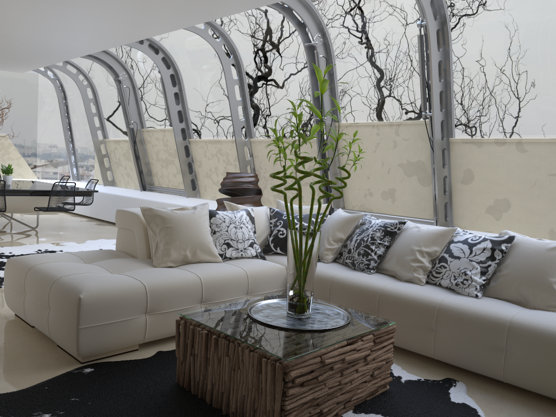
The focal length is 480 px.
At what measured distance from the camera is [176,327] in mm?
2781

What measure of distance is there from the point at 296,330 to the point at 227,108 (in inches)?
210

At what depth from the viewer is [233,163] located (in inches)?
299

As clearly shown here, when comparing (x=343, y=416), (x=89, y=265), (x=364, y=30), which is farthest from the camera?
(x=364, y=30)

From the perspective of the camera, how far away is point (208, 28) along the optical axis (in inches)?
255

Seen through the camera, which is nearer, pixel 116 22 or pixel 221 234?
pixel 221 234

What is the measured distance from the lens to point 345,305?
12.4 ft

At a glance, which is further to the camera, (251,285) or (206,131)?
(206,131)

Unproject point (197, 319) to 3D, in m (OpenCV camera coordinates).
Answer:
(-0.45, 0.62, 2.69)

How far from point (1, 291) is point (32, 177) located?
784 cm

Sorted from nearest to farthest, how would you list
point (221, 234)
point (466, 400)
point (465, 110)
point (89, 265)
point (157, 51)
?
point (466, 400) → point (89, 265) → point (221, 234) → point (465, 110) → point (157, 51)

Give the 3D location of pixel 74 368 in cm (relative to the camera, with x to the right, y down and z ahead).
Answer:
(-124, 97, 292)

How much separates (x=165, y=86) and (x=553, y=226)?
5921 mm

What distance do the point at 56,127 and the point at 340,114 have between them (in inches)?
319

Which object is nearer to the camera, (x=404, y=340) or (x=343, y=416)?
(x=343, y=416)

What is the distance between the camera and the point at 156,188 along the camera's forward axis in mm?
9272

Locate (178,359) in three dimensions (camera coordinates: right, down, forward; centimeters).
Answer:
(-57, 87, 279)

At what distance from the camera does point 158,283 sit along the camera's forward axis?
3.32 metres

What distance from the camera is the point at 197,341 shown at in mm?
2641

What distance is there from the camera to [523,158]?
4580 mm

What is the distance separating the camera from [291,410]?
7.39 ft

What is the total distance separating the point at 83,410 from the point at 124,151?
807cm

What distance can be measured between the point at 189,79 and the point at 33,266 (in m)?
4.99
